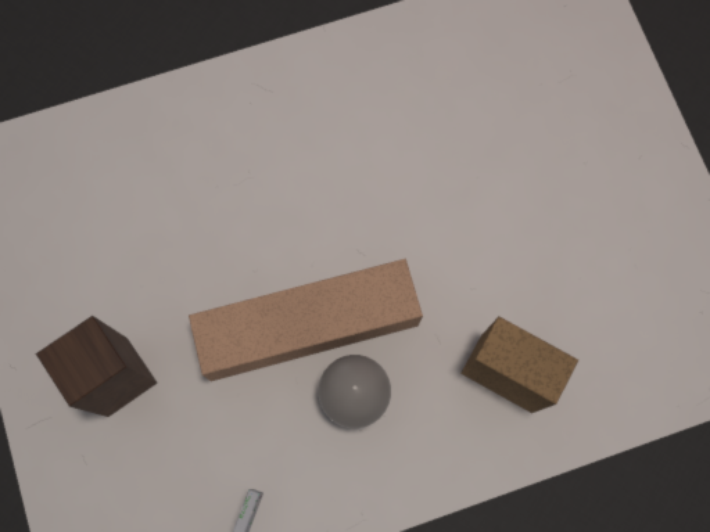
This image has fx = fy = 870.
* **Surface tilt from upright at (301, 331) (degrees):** 90
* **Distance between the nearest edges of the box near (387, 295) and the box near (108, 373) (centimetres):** 4.2
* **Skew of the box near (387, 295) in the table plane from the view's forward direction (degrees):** 73
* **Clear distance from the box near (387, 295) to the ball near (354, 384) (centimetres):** 1.2
